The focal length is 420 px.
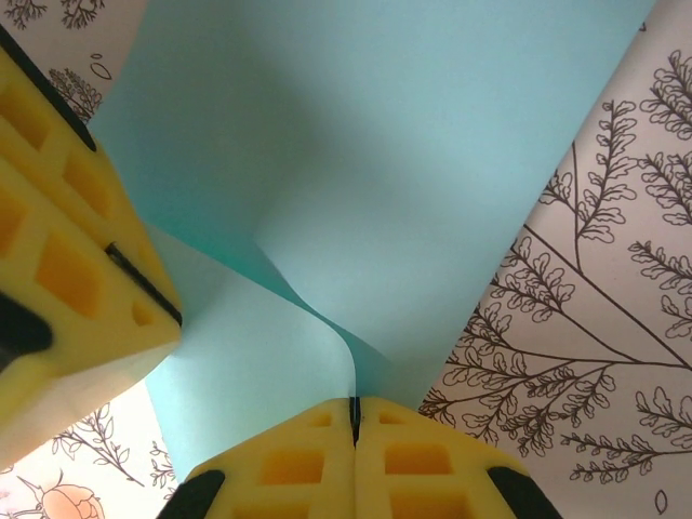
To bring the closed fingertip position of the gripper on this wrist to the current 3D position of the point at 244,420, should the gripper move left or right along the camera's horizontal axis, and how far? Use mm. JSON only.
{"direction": "left", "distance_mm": 25}

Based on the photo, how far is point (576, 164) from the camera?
0.08 m

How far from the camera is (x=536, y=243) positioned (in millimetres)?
84

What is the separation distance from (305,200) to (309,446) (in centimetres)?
4.9

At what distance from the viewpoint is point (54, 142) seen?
0.06 metres

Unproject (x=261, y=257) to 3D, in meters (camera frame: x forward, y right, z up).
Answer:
(0.095, -0.020, 0.000)

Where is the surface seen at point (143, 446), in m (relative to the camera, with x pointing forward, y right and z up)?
(0.107, -0.053, -0.048)

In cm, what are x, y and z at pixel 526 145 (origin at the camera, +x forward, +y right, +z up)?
(8.2, 3.5, 2.2)

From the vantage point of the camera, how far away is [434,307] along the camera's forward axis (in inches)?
3.50

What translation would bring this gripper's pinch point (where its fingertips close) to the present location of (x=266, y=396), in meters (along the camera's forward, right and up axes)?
(0.003, -0.020, 0.004)

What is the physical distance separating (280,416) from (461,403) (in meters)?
0.04

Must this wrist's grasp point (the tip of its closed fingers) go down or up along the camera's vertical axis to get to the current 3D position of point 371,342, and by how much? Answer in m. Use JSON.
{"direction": "up", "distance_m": 0.018}

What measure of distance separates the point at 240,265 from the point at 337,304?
2.4cm

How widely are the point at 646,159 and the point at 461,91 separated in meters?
0.04

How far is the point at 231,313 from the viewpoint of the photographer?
9.6 cm

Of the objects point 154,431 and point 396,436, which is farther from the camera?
point 154,431

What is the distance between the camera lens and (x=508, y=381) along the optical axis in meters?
0.09

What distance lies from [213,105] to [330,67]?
27mm

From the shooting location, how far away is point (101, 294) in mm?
57

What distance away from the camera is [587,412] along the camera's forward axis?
0.280 feet

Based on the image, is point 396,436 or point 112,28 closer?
point 396,436

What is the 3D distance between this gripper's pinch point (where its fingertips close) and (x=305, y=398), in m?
0.01

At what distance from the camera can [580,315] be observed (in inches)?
3.30

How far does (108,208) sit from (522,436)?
92 mm
